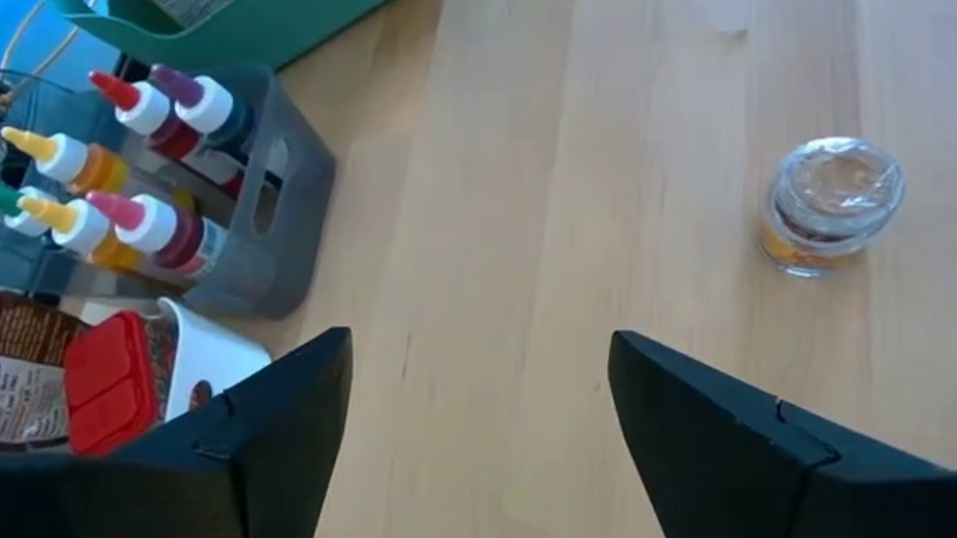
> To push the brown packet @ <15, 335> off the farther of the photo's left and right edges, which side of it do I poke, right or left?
left
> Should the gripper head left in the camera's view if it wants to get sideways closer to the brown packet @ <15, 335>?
yes
